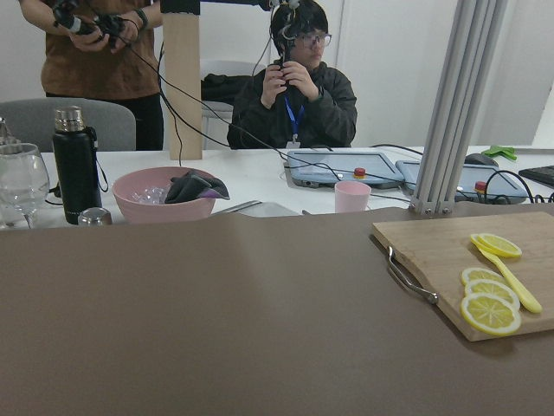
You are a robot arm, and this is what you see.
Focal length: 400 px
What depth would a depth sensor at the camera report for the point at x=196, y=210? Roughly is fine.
The depth of the point at x=196, y=210 is 712 mm.
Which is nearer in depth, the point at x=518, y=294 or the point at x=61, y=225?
Out of the point at x=518, y=294 and the point at x=61, y=225, closest to the camera is the point at x=518, y=294.
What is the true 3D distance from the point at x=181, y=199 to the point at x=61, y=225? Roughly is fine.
distance from the point at x=181, y=199 to the point at x=61, y=225 is roughly 269 mm
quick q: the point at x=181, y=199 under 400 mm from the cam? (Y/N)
N
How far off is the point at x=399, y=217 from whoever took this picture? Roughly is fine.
The distance from the camera to the point at x=399, y=217 is 666 mm.
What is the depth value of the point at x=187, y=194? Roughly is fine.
The point at x=187, y=194 has a depth from the camera of 715 mm.
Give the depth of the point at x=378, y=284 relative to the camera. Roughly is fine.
In this image, the depth of the point at x=378, y=284 is roughly 503 mm.
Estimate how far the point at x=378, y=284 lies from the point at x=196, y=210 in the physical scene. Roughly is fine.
Measured point to point, the point at x=196, y=210 and the point at x=378, y=284 are 354 mm apart.
